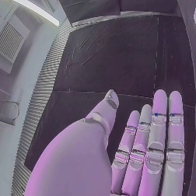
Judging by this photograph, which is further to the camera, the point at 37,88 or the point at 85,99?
the point at 37,88

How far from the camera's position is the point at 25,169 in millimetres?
895

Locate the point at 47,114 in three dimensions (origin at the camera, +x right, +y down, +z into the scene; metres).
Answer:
(-0.526, 0.112, 1.011)

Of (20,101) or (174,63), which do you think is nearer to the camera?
(174,63)

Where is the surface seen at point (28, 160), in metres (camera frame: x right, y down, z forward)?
(-0.765, 0.494, 0.895)

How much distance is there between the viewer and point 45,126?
95.5 cm

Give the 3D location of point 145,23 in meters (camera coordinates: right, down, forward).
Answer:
(0.425, -0.575, 0.863)

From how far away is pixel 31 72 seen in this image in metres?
1.46

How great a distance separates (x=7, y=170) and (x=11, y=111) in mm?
730

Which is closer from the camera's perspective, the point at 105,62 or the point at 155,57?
the point at 155,57

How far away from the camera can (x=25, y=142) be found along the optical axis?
3.485 feet

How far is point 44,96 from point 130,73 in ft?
3.12

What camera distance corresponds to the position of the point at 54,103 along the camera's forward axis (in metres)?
1.01

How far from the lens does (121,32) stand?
932 mm

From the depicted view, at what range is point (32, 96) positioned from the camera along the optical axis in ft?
4.32

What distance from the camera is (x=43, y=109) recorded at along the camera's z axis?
1080 mm

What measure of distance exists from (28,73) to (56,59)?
1.933 ft

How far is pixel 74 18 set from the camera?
129.6cm

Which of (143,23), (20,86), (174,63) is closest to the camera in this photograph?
(174,63)

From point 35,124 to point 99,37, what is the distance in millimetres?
1021

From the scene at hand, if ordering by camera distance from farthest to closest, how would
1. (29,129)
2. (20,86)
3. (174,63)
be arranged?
(20,86) > (29,129) > (174,63)

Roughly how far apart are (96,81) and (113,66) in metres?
0.16

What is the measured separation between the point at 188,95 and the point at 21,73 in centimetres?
209.6
